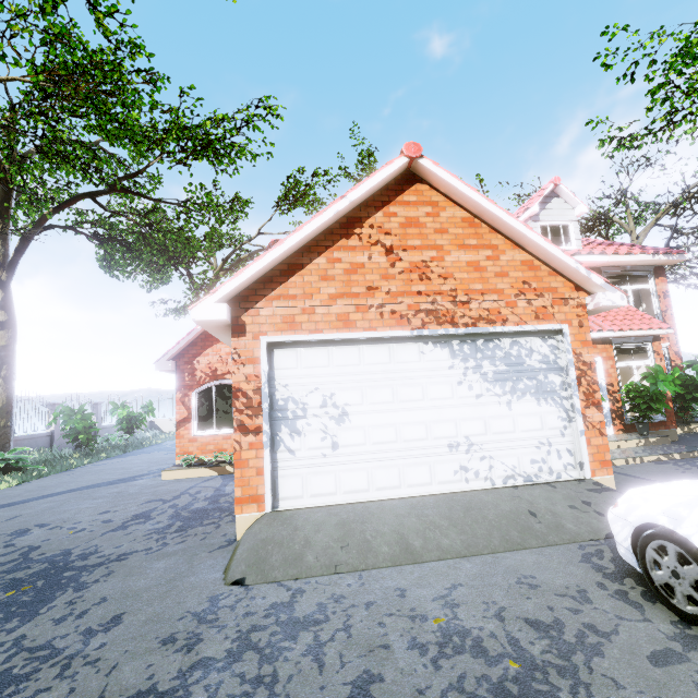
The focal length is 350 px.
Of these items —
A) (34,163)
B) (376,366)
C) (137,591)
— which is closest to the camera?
(137,591)

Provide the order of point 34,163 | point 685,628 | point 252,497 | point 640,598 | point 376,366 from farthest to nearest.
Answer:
point 34,163 > point 376,366 > point 252,497 > point 640,598 > point 685,628

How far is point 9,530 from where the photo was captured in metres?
6.04

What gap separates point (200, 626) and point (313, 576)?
1.18 metres

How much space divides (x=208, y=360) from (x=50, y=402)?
10.5 meters

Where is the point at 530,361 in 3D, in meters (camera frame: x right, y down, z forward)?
(3.10, 0.21, 5.96)

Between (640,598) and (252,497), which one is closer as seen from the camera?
(640,598)

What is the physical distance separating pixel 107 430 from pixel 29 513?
593 inches

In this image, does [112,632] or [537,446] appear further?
[537,446]

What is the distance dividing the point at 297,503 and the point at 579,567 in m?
3.53

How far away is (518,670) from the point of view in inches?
92.8

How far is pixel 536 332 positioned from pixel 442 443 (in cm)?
256

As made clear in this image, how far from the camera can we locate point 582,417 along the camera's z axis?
5.81m

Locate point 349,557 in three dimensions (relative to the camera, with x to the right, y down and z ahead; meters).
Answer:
(0.01, 2.41, 4.03)

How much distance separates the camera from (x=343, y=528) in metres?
4.53

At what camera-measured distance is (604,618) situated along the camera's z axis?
2.81m

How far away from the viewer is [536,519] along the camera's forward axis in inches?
181

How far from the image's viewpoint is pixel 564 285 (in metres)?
6.12

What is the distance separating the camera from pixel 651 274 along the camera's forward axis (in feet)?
44.1

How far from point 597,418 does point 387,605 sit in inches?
189

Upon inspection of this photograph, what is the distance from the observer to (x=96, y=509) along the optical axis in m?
6.98

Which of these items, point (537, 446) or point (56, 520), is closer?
point (537, 446)

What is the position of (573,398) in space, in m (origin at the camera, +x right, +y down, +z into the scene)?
(3.78, 0.84, 5.89)
